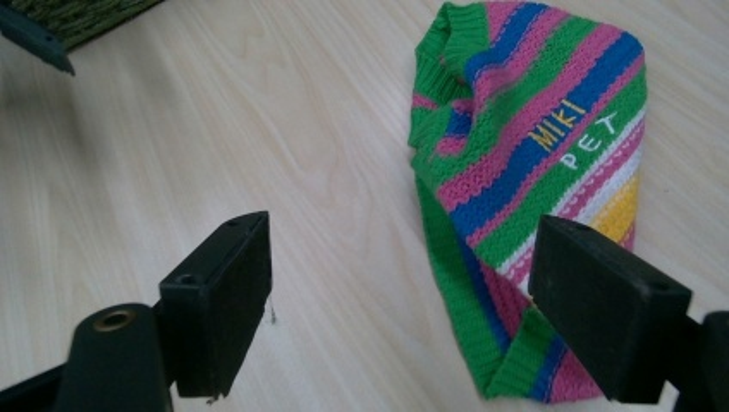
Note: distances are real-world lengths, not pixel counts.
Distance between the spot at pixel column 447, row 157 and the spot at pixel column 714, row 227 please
~14.2 cm.
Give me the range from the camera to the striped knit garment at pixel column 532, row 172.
~18.7 cm.
